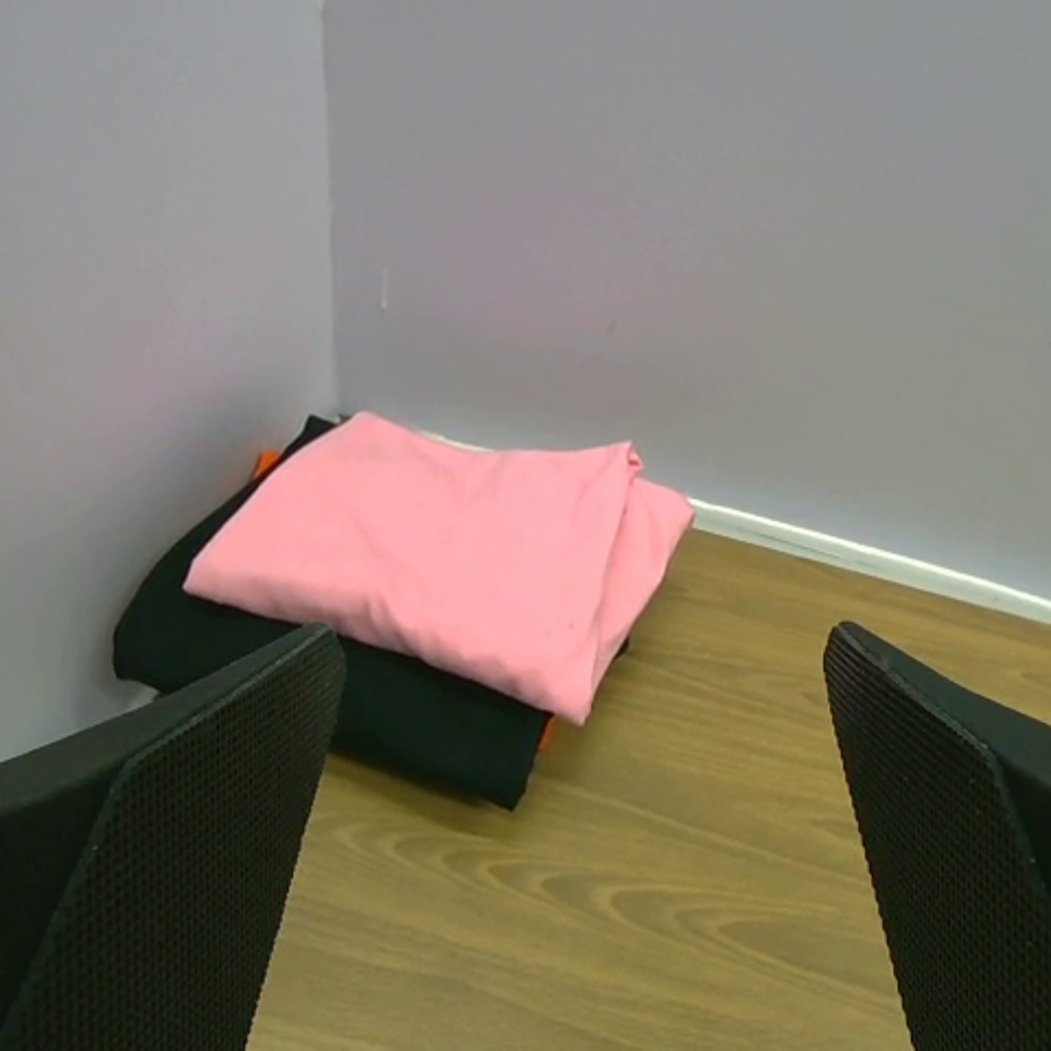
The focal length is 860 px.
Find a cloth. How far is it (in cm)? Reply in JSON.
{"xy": [504, 568], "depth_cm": 48.1}
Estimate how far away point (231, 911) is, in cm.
10.8
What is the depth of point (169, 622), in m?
0.437
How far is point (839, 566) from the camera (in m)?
0.670
